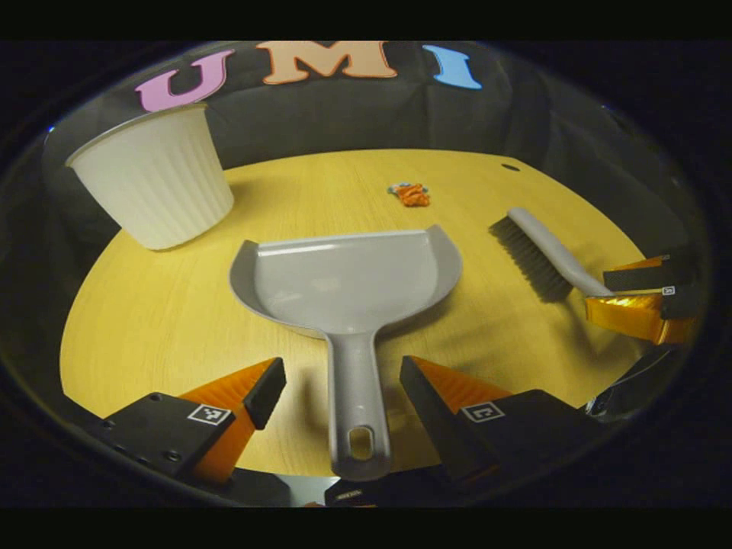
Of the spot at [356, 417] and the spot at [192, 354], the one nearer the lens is the spot at [356, 417].
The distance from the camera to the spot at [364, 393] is 0.125 meters.
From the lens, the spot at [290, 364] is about 0.172 meters away.
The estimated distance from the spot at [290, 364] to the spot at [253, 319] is 0.062 meters.
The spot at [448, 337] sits 0.189 meters from the camera.
